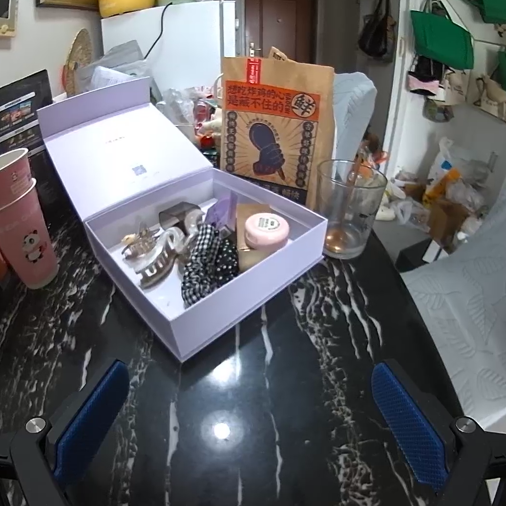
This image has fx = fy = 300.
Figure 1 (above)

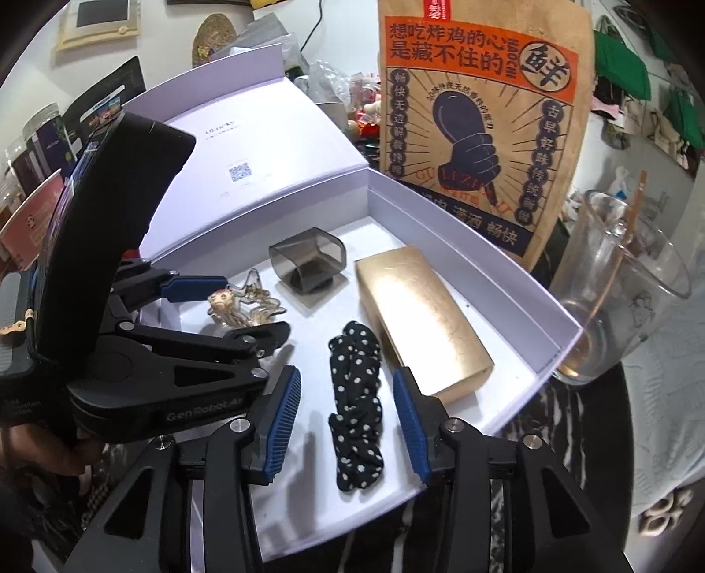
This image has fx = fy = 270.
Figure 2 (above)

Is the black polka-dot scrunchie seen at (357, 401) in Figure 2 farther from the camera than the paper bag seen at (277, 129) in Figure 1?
no
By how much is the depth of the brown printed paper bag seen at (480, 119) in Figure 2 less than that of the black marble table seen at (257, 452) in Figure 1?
7.0 cm
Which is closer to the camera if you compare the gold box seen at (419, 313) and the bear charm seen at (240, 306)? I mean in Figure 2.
the gold box
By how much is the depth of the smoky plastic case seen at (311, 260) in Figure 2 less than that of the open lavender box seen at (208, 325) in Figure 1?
8.6 cm
